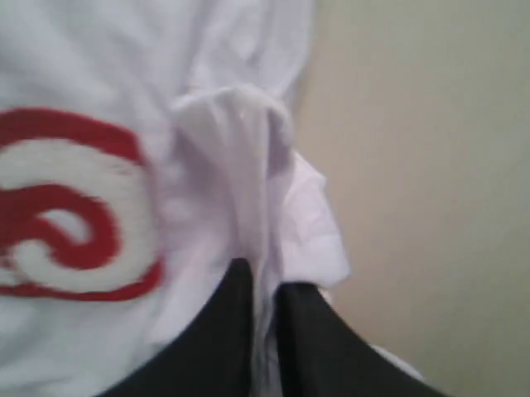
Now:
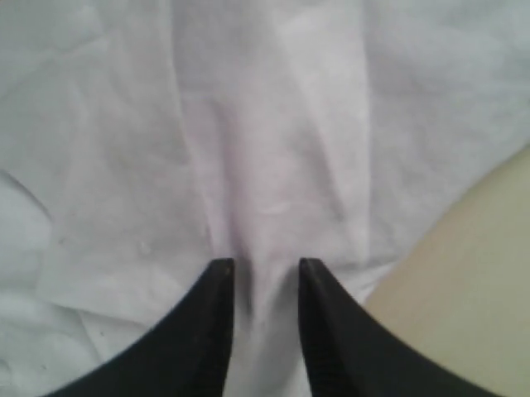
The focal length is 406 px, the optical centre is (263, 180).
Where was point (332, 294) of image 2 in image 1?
on the gripper
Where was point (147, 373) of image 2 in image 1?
on the gripper
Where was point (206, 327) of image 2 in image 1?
on the gripper
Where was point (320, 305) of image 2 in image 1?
on the gripper
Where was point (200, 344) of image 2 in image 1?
on the gripper
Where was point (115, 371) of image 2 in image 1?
on the gripper
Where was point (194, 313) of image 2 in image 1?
on the gripper
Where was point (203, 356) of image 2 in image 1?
on the gripper
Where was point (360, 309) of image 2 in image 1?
on the gripper
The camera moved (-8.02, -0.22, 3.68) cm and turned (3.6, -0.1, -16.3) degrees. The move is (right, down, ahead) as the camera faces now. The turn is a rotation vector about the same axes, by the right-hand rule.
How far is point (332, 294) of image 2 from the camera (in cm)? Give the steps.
Same point in image 1: it moves with the camera, so can't triangulate
Depth by eye: about 9.4 cm
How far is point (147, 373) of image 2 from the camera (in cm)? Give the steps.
Same point in image 1: it moves with the camera, so can't triangulate
Depth by eye: about 6.4 cm
